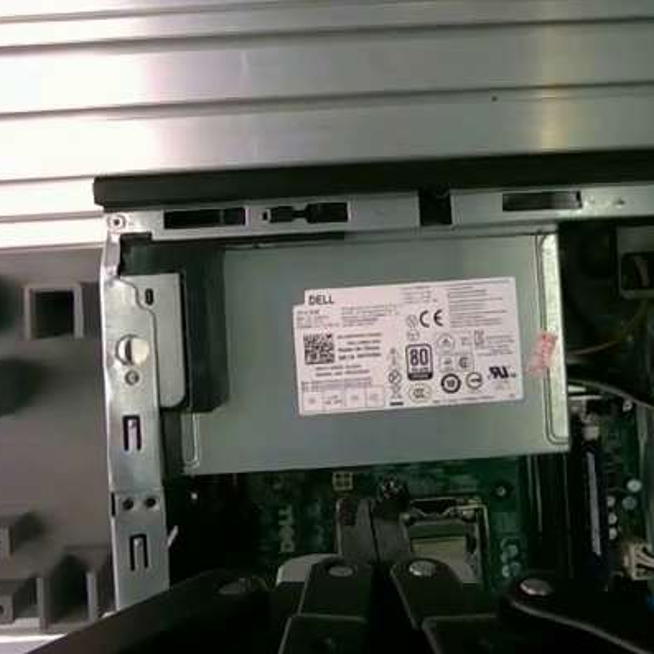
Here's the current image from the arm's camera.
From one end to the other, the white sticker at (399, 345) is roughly 0.08 meters.
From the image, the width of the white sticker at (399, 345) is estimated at 0.04 meters.
